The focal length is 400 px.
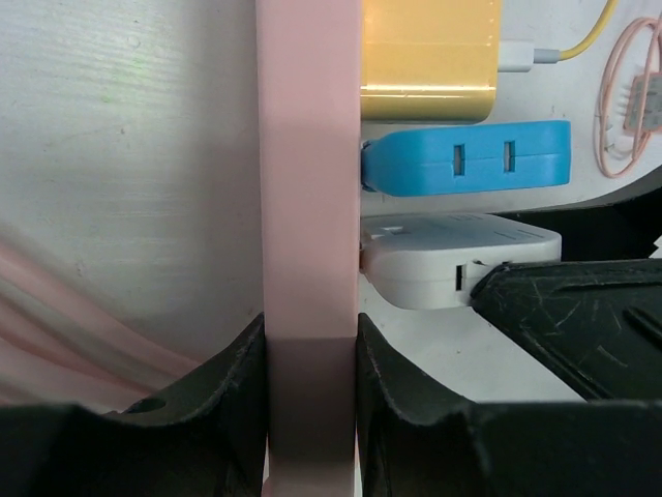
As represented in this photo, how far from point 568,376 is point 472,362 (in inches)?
6.91

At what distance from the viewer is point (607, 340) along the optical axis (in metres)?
0.098

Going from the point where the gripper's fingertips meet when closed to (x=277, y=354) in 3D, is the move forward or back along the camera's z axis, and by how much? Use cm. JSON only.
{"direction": "back", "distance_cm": 3.4}

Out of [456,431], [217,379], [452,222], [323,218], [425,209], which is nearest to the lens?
[456,431]

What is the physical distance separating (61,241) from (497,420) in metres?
0.128

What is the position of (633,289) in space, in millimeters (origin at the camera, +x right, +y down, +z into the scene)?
(72, 9, 97)

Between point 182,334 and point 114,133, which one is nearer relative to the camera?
point 114,133

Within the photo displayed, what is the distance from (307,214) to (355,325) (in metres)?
0.034

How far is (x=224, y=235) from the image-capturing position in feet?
0.485

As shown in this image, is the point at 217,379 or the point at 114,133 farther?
the point at 114,133

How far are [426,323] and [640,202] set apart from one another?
0.116 m

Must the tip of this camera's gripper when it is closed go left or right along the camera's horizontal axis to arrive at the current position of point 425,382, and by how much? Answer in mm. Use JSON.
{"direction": "right", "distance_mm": 27}

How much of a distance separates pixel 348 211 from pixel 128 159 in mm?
72

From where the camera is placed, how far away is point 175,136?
0.426 feet

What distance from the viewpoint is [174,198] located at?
0.441 feet

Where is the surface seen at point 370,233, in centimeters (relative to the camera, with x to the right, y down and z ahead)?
(1.1, -0.6, 12.9)

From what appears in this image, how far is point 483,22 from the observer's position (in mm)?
113

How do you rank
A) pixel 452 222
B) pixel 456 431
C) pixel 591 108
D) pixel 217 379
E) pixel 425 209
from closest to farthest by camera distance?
1. pixel 456 431
2. pixel 217 379
3. pixel 452 222
4. pixel 425 209
5. pixel 591 108

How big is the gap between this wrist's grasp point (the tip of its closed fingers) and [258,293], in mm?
28

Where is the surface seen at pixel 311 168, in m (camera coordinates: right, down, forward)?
(-0.007, -0.022, 0.105)

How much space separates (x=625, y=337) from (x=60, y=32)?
16.5cm

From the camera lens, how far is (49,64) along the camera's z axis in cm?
10.7

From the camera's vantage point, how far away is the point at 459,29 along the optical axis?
11.3cm

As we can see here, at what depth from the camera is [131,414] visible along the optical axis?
0.066 m

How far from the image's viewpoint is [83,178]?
0.118 metres

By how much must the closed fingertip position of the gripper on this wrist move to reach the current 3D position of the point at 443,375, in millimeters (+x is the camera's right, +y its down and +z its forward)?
(74, 53, 104)

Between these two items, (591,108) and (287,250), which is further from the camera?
(591,108)
